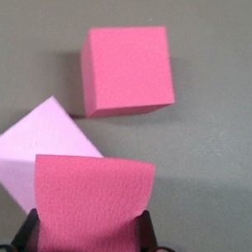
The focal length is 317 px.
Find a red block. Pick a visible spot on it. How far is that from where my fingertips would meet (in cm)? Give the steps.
Where the fingertips would meet: at (89, 237), depth ≈ 16.4 cm
Red block: at (90, 216), depth ≈ 14.6 cm
Ahead = object depth − fingertip depth = 14.6 − 16.4 = -1.8 cm
Right of the fingertips ≈ 0.2 cm
Down from the fingertips ≈ -1.7 cm
Distance = √(ahead² + right² + down²) = √((-1.8)² + 0.2² + (-1.7)²) = 2.5 cm
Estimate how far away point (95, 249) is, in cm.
14.2
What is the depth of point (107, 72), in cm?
23.2
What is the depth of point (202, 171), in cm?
29.9
